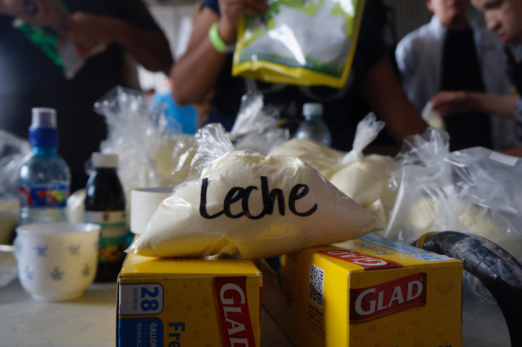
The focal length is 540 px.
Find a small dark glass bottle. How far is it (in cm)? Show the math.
Pixel: (107, 215)
Opposite edges: (102, 153), (111, 279)
Span in pixels = √((111 − 102)² + (279 − 153)²) = 126 px
True span ≈ 15.2 cm
Depth = focal length × true span ÷ span in pixels = 540 × 15.2 ÷ 126 = 65.1 cm
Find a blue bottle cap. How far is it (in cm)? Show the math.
Pixel: (43, 127)
Opposite edges: (43, 107), (43, 145)
Span in pixels = 145 − 107 = 38 px
True span ≈ 4.9 cm
Depth = focal length × true span ÷ span in pixels = 540 × 4.9 ÷ 38 = 69.6 cm
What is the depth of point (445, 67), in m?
1.177
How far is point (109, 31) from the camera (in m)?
1.036
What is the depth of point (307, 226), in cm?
47.2
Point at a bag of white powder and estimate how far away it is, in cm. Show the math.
Pixel: (251, 211)
Opposite edges: (149, 221), (368, 213)
Span in pixels = √((368 − 149)² + (221 − 213)²) = 219 px
True span ≈ 19.3 cm
Depth = focal length × true span ÷ span in pixels = 540 × 19.3 ÷ 219 = 47.6 cm
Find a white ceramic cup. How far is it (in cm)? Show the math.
Pixel: (56, 259)
Opposite edges: (18, 270), (97, 246)
Span in pixels = √((97 − 18)² + (270 − 246)²) = 83 px
True span ≈ 8.9 cm
Depth = focal length × true span ÷ span in pixels = 540 × 8.9 ÷ 83 = 57.9 cm
